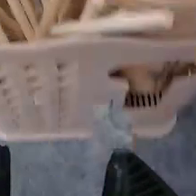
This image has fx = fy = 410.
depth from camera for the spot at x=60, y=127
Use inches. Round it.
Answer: Approximately 12 in.
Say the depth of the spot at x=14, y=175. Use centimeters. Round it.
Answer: Approximately 31 cm.
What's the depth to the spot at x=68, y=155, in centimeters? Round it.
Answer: Approximately 32 cm.
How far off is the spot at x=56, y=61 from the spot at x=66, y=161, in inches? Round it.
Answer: Approximately 5 in.
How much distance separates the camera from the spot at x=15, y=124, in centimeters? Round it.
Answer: Approximately 30 cm.
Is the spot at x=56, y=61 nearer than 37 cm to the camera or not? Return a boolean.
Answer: True
